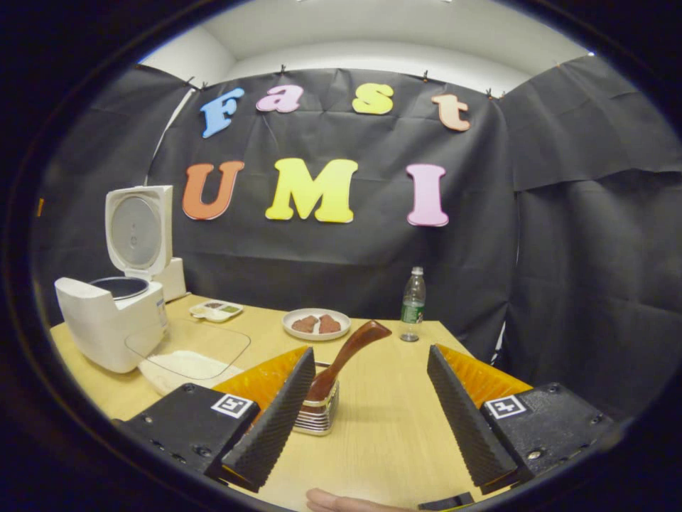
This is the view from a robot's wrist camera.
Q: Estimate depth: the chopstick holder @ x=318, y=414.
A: I'd estimate 21.7 cm.
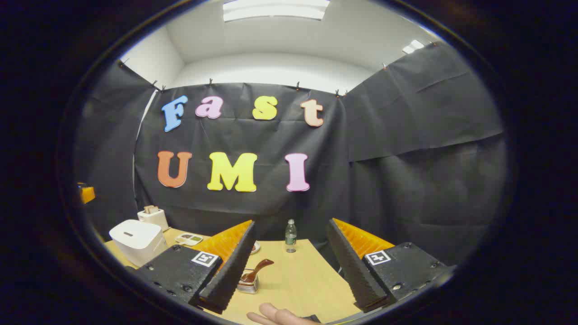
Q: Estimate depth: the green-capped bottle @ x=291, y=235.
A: I'd estimate 66.9 cm.
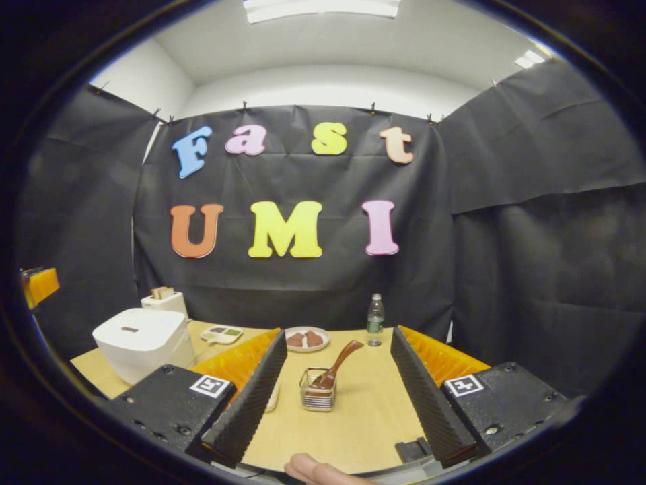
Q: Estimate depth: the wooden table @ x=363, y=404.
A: I'd estimate 36.3 cm.
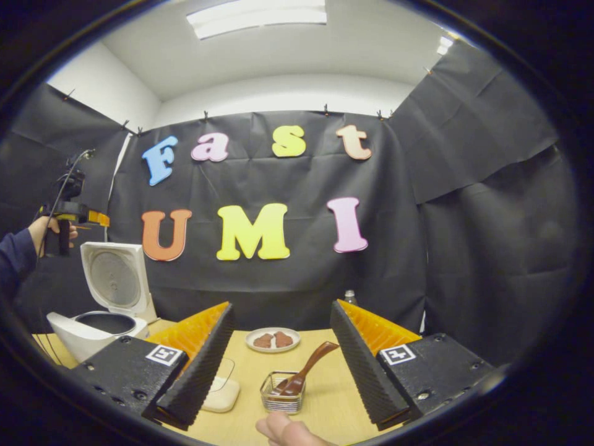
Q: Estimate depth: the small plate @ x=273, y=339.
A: I'd estimate 60.5 cm.
